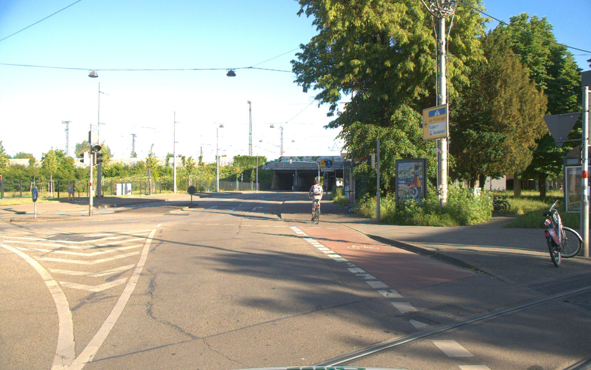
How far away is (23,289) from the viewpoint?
7188mm

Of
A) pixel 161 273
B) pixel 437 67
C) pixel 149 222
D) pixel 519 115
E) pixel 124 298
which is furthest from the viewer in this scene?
pixel 519 115

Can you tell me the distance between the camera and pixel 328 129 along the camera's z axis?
28873mm

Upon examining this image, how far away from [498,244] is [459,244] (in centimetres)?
93

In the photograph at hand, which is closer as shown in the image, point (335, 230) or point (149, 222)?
point (335, 230)

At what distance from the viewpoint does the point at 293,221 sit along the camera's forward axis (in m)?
22.4

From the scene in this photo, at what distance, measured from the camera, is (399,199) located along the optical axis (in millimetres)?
21480

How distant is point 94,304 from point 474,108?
83.5 ft

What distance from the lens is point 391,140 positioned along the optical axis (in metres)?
25.0

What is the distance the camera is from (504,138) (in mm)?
25401

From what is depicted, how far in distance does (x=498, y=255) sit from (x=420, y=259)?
1.65 metres

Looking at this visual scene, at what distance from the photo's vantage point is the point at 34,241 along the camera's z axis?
1217cm

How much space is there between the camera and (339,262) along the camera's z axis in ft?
32.9

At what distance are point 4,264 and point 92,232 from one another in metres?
5.45

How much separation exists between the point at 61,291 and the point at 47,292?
0.17 meters

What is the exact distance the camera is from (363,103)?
27326 mm

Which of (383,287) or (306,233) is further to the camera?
(306,233)

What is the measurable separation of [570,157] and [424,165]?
6.60m

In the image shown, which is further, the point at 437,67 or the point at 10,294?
the point at 437,67

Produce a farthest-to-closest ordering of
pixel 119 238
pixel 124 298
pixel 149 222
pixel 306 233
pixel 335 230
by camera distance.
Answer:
pixel 149 222
pixel 335 230
pixel 306 233
pixel 119 238
pixel 124 298

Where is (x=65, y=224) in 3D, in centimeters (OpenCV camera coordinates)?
(-801, 139, 1694)

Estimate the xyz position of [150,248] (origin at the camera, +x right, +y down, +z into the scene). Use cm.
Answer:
(-346, 147, 1150)

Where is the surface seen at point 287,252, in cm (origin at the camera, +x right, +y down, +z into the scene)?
(-30, 154, 1149)
